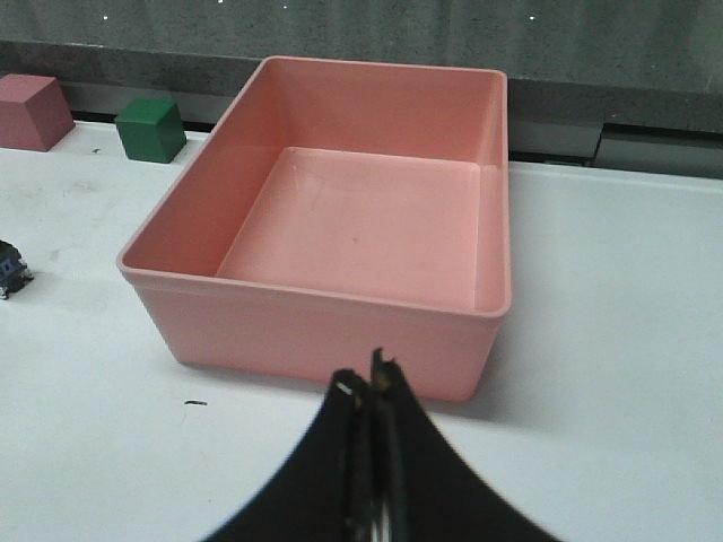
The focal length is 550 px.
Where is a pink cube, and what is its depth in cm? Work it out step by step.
Position in the image: (36, 119)
Opposite edges: (37, 76), (37, 149)
Apparent size = 149 - 76 = 73 px
Actual size ≈ 8.1 cm
Distance from the camera = focal length * actual size / apparent size = 550 * 8.1 / 73 = 61.0 cm
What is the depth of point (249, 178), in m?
0.53
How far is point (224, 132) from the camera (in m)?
0.47
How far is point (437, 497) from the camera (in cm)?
7.0
